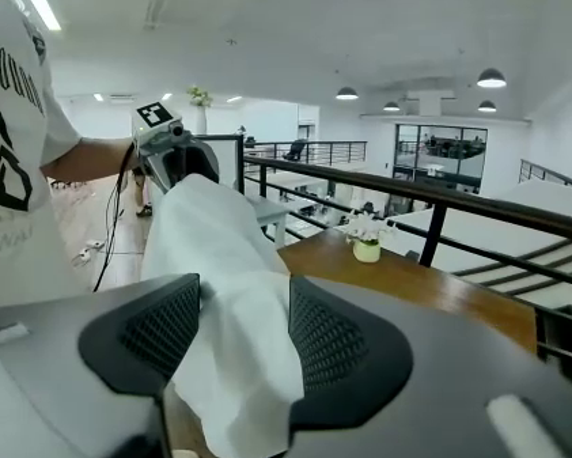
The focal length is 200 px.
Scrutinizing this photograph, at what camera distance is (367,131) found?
6636 millimetres

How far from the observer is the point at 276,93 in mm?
4333

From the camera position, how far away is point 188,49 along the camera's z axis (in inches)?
110.63

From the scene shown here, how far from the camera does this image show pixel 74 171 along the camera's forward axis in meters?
0.309

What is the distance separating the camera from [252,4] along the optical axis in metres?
2.118

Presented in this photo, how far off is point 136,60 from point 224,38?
6.377 feet

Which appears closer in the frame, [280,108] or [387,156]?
[280,108]

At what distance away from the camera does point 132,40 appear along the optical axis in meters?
2.143

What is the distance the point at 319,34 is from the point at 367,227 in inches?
179.37

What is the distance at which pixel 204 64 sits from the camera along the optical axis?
3.169 meters

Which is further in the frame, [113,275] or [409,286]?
[113,275]

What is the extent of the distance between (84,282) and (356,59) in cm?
682.2

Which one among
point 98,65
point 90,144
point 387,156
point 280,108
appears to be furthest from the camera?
point 387,156

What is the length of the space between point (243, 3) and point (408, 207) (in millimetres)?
8523

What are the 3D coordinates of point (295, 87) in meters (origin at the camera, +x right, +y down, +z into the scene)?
(0.365, -3.530, 4.460)

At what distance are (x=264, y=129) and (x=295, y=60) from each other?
2.434 metres

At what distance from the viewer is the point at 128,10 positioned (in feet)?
4.725

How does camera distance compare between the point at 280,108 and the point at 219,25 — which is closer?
the point at 219,25

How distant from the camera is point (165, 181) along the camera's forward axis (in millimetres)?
270

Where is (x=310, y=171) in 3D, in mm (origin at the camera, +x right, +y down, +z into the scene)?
(180, -396, 1426)

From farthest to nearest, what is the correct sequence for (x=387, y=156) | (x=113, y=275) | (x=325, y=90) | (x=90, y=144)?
(x=387, y=156), (x=325, y=90), (x=113, y=275), (x=90, y=144)

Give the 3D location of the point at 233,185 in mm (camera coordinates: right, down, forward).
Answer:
(-322, -261, 1211)

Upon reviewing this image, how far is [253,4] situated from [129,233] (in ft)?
13.858
